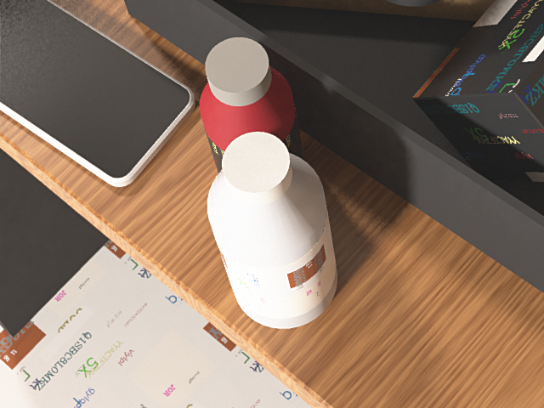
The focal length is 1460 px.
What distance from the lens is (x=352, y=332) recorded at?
29.53 inches

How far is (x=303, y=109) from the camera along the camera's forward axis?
2.545ft

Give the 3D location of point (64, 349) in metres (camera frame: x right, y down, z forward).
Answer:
(-0.244, 0.171, 1.716)

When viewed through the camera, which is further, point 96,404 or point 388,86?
point 96,404

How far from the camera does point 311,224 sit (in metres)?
0.67

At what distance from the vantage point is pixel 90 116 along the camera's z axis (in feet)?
2.66

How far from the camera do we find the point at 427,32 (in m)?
0.82

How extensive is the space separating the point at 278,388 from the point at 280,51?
38.36 inches

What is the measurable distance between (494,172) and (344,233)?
0.277 ft

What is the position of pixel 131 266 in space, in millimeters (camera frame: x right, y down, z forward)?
(-168, 75, 1752)

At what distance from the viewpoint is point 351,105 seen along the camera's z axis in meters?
0.73

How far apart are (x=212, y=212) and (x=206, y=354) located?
103.4 centimetres

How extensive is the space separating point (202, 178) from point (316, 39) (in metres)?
0.10

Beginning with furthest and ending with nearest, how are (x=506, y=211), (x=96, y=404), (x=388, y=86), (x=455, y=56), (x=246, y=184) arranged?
(x=96, y=404) > (x=388, y=86) > (x=455, y=56) > (x=506, y=211) > (x=246, y=184)

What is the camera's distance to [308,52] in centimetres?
82.0

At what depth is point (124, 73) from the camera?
820 mm

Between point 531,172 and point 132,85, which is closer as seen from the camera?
point 531,172
